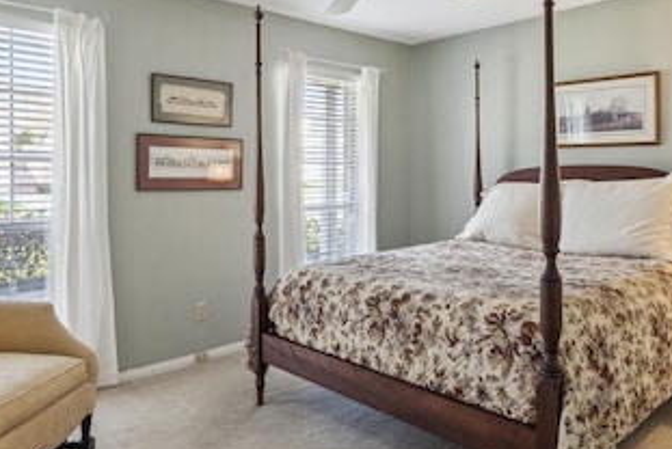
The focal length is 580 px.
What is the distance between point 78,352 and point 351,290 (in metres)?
1.23

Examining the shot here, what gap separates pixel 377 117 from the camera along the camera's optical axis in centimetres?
504

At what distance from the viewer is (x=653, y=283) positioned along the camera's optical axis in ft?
9.24

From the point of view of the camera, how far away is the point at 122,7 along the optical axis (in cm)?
347

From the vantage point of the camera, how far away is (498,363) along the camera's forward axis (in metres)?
2.20

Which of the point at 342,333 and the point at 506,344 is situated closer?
the point at 506,344

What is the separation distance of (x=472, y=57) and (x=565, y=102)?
3.21ft

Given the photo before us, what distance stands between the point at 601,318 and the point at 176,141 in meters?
2.71

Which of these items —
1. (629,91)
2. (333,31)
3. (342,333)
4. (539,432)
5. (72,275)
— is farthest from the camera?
(333,31)

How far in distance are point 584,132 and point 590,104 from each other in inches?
8.2

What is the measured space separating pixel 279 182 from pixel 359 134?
1.01m

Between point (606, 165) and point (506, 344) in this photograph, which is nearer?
point (506, 344)

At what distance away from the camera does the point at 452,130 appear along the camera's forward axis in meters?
5.13

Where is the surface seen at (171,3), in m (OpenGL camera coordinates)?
(-1.09, 1.48, -3.69)

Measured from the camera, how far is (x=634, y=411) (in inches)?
95.5

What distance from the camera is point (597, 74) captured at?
4164mm

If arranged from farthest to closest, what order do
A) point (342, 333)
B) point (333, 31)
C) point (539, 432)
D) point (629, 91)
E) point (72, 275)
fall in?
point (333, 31), point (629, 91), point (72, 275), point (342, 333), point (539, 432)

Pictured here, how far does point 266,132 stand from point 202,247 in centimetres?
98

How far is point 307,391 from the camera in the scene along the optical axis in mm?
3411

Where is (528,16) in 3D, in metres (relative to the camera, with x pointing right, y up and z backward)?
(1.50, 1.65, -4.43)

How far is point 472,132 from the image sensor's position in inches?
196

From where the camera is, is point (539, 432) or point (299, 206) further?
point (299, 206)

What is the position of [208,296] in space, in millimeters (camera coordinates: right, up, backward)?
(-893, -489, -4048)
